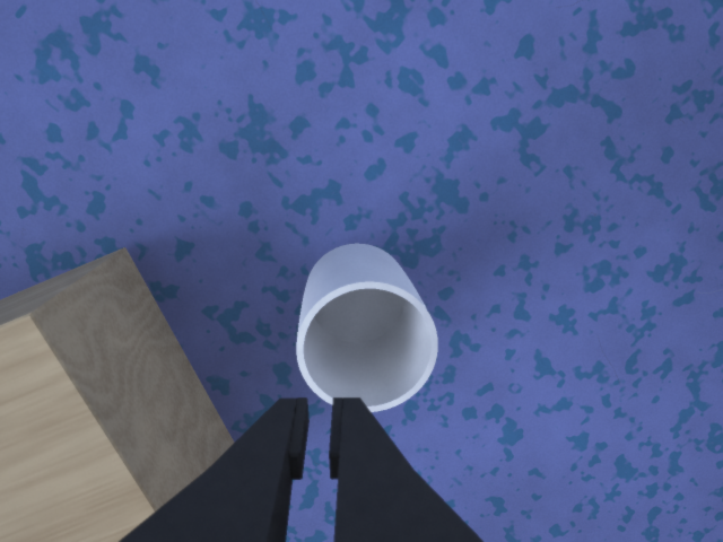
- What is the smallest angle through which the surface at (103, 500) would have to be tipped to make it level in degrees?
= 0
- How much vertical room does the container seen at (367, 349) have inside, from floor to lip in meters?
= 0.042
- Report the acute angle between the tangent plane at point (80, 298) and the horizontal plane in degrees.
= 90
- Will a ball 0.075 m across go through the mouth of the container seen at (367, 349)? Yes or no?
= No.
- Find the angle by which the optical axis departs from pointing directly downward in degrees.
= 17
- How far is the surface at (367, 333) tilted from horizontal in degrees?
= 1
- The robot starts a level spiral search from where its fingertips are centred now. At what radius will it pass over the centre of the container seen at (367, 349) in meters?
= 0.012
